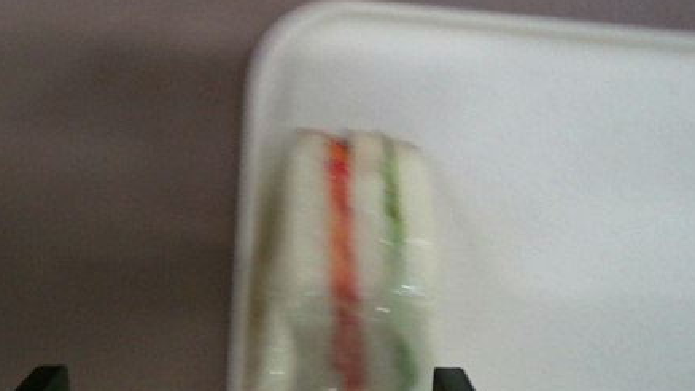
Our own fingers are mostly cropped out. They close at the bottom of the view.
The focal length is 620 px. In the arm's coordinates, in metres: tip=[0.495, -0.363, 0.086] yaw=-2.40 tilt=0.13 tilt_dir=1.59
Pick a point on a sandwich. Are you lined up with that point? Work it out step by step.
Sandwich: at (344, 321)
Going straight down, the gripper lands at: (268, 325)
Gap right in the image: about 0.023 m
Gap up in the image: about 0.006 m
Image right, in the arm's axes = (cos(yaw), sin(yaw)) = (cos(-2.40), sin(-2.40)) = (-0.737, -0.675)
Image up, in the arm's axes = (-sin(yaw), cos(yaw)) = (0.675, -0.737)
Move = gap right * image right + gap up * image up = 0.023 * (-0.737, -0.675) + 0.006 * (0.675, -0.737) = (-0.013, -0.020) m
Goal = tip + move = (0.495, -0.363) + (-0.013, -0.020) = (0.482, -0.383) m
Distance to move = sqrt((-0.013)^2 + (-0.020)^2) = 0.024 m
Lined up (within 0.02 m)? 0.024 >= 0.02, so no
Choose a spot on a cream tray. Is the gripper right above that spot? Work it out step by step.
Cream tray: at (582, 188)
Going straight down, the gripper lands at: (268, 325)
Gap right in the image: about 0.112 m
Gap up in the image: about 0.029 m
Image right, in the arm's axes = (cos(yaw), sin(yaw)) = (cos(-2.40), sin(-2.40)) = (-0.737, -0.675)
Image up, in the arm's axes = (-sin(yaw), cos(yaw)) = (0.675, -0.737)
Move = gap right * image right + gap up * image up = 0.112 * (-0.737, -0.675) + 0.029 * (0.675, -0.737) = (-0.063, -0.097) m
Goal = tip + move = (0.495, -0.363) + (-0.063, -0.097) = (0.432, -0.460) m
Distance to move = sqrt((-0.063)^2 + (-0.097)^2) = 0.116 m
Lined up (within 0.02 m)? 0.116 >= 0.02, so no
